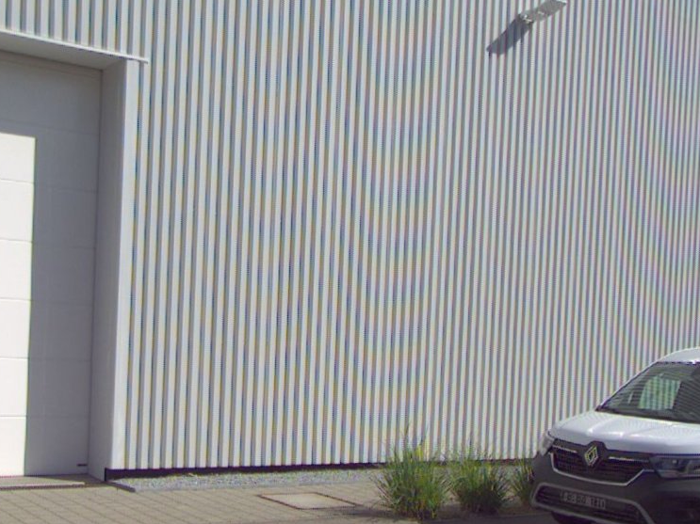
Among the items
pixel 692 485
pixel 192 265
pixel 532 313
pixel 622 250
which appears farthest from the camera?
pixel 622 250

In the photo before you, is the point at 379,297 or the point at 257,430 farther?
the point at 379,297

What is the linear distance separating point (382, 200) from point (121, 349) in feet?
13.3

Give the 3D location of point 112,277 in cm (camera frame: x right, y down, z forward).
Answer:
(-251, 12, 964)

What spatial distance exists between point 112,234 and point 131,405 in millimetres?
1780

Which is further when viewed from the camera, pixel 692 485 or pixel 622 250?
pixel 622 250

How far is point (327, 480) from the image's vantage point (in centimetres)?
1047

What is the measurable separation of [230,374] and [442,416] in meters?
3.45

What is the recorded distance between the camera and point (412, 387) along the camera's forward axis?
12372mm

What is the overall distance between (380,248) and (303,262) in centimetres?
123

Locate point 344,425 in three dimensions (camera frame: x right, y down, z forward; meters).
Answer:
(-0.08, 1.97, 11.68)

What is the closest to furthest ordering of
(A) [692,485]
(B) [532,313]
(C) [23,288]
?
1. (A) [692,485]
2. (C) [23,288]
3. (B) [532,313]

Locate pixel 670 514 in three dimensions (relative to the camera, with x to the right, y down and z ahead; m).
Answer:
(2.47, 1.93, 7.71)

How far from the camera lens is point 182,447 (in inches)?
398

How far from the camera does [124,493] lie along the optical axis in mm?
8628

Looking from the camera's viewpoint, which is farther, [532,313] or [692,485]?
[532,313]

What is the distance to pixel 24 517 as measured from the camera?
286 inches

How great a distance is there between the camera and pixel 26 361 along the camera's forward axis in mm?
9633

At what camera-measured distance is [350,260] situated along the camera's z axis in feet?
38.7

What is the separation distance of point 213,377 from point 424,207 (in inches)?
151

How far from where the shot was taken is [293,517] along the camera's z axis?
817cm

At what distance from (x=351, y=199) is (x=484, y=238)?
2.34 m

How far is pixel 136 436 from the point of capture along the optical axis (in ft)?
31.9
